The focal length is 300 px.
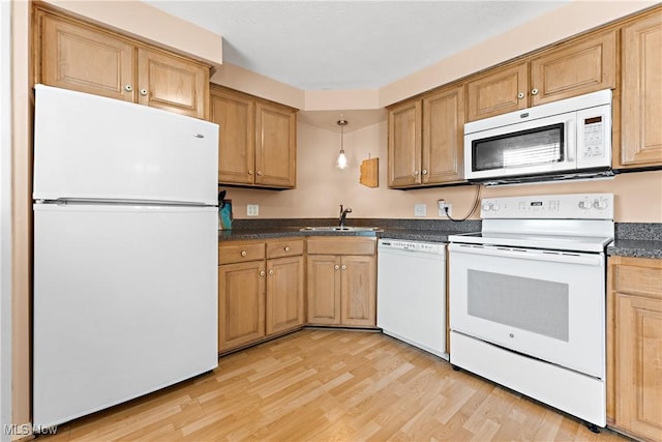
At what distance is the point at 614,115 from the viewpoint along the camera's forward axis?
5.21 ft

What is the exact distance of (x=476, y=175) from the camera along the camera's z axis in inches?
83.0

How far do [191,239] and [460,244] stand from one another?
169 centimetres

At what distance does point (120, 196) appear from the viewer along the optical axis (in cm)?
149

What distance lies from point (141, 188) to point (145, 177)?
65 millimetres

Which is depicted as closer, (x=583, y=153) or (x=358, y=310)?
(x=583, y=153)

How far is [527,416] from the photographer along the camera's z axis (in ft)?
4.97

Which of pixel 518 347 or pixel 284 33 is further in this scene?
pixel 284 33

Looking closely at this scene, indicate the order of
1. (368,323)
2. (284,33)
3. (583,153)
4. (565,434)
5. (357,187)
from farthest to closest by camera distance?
1. (357,187)
2. (368,323)
3. (284,33)
4. (583,153)
5. (565,434)

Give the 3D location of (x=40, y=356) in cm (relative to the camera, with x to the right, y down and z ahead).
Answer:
(-129, 60, 132)

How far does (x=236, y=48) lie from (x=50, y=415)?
2349 mm

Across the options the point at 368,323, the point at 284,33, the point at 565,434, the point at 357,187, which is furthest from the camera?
the point at 357,187

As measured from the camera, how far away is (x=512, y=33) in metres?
1.93

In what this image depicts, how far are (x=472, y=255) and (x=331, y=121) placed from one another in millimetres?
2034

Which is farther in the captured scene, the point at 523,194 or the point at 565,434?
the point at 523,194

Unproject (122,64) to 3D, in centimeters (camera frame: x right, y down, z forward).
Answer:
(-117, -88, 166)

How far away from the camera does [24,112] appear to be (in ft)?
4.44

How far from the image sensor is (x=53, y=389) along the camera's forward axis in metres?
1.34

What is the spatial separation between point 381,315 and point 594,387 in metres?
1.37

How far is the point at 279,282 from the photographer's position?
241 cm

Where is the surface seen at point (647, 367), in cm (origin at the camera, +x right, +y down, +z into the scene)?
(141, 65, 132)

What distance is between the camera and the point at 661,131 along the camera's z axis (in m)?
1.46

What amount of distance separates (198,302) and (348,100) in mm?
2176
